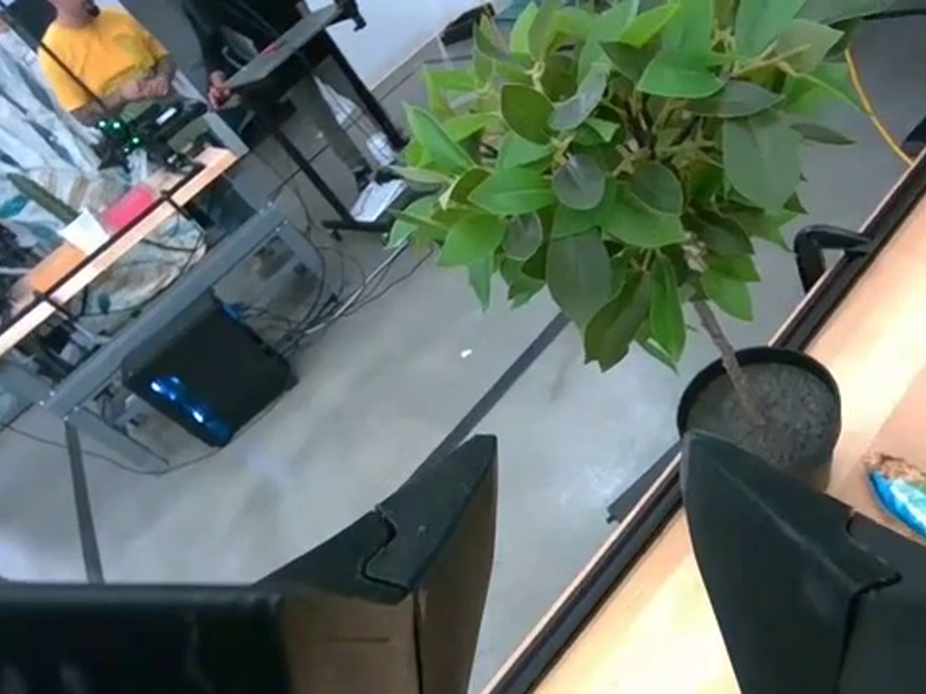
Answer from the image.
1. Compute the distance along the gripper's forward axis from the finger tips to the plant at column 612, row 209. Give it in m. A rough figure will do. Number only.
0.16
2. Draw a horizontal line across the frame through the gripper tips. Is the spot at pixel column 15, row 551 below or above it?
below
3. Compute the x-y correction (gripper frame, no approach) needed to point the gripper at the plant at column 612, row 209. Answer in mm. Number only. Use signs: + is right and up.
(24, 24)
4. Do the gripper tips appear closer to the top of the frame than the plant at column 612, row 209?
no
